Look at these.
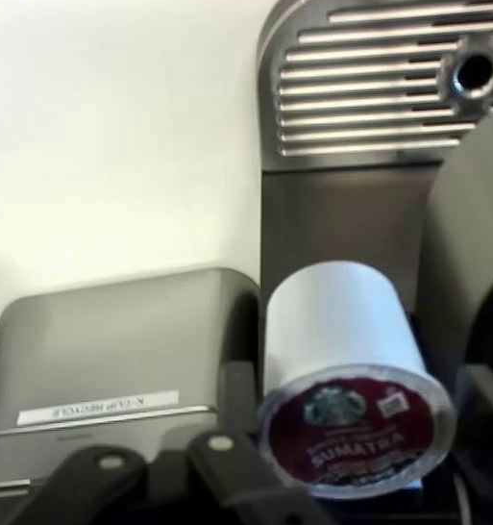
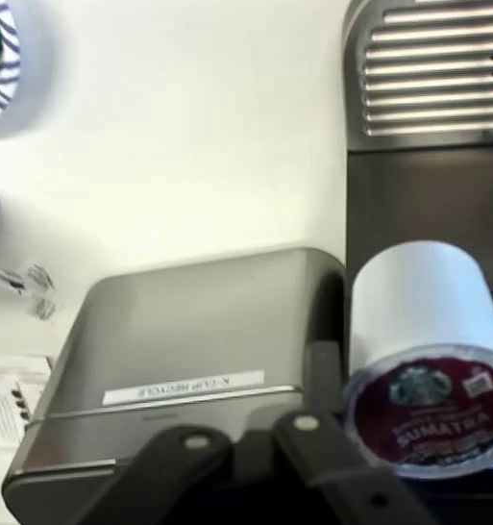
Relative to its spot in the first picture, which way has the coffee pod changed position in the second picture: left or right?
Right.
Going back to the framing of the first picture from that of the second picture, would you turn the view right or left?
Right.
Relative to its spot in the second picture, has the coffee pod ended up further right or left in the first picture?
Left.
